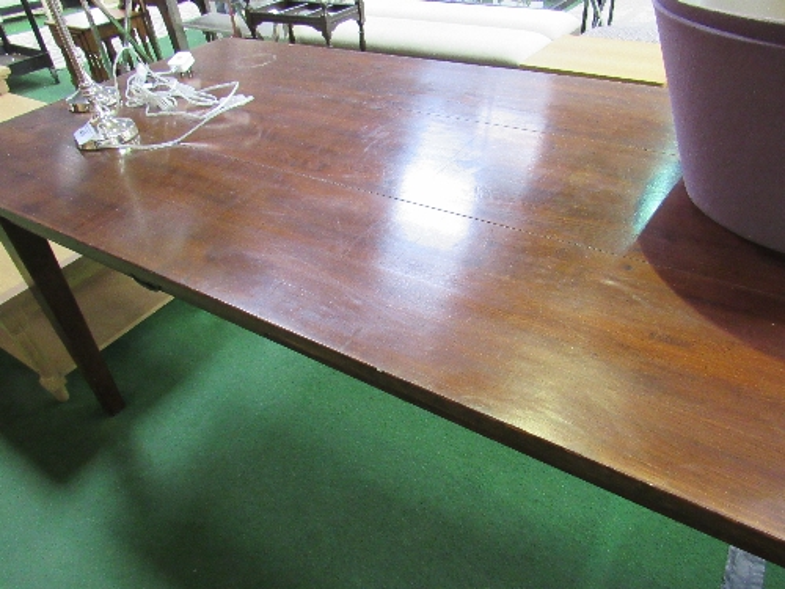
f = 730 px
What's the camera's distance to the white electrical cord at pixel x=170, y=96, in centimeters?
It's roughly 192.5 cm from the lens.
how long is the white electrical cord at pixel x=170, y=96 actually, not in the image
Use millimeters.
Probably 360 mm.
